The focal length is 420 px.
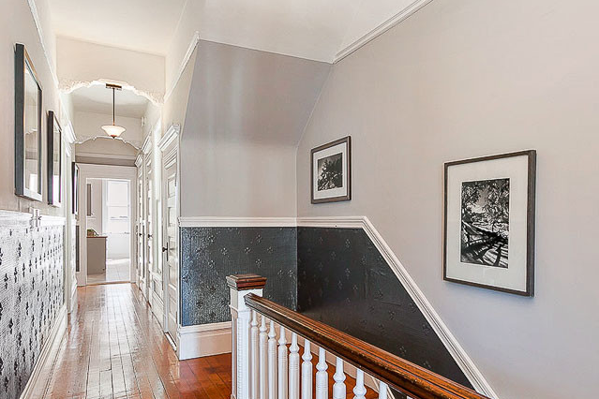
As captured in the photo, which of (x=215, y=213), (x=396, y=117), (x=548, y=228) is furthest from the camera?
(x=215, y=213)

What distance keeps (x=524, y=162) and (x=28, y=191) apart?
242 cm

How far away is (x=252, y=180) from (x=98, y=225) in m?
9.42

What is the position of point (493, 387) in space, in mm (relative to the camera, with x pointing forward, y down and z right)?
(1814, 858, 887)

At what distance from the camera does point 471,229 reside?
1.95 metres

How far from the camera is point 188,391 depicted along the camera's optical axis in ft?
9.68

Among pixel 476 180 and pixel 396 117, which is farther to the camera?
pixel 396 117

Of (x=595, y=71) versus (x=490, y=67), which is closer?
(x=595, y=71)

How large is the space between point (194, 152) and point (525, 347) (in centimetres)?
295

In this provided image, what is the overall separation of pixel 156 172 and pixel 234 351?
346 centimetres

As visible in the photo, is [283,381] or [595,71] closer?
[595,71]

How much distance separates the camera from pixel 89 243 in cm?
887

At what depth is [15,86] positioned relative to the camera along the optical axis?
6.86 ft

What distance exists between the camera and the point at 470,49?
2.04m

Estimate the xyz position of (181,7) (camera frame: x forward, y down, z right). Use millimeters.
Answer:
(3535, -1529, -938)

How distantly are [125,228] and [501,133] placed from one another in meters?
12.9

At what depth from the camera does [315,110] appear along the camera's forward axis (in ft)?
11.7

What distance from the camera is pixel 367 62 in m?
2.88

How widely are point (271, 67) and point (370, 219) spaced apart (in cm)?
141

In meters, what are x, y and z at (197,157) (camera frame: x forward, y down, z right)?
(3.74, -0.36, -0.88)

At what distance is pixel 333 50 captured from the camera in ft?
10.7

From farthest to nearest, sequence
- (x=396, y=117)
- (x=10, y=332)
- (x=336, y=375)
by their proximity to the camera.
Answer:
(x=396, y=117) > (x=10, y=332) > (x=336, y=375)

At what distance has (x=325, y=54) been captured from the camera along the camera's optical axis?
3.27m
